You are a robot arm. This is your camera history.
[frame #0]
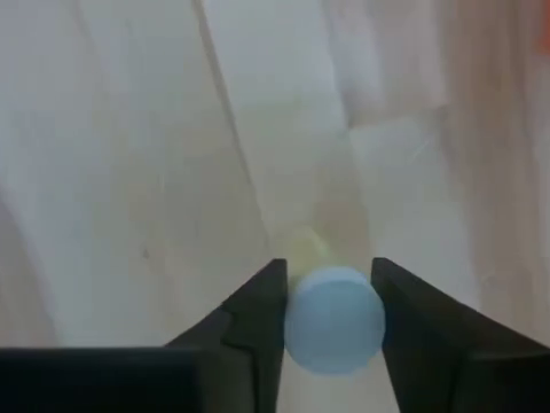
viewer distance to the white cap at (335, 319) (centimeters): 8.9
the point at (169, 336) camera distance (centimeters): 16.9
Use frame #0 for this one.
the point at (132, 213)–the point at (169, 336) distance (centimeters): 5.8
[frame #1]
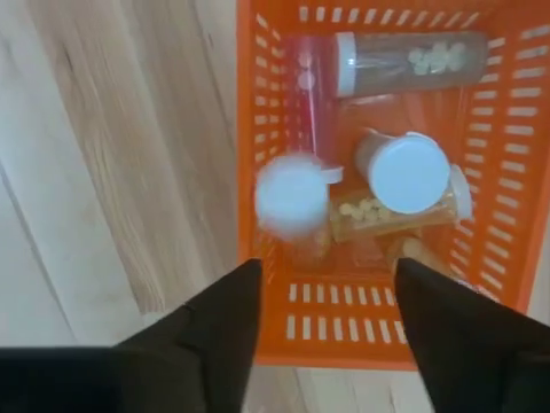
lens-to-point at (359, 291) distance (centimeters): 18.7
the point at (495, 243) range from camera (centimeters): 15.8
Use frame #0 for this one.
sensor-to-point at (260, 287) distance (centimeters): 8.4
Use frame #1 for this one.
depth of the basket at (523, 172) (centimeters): 14.2
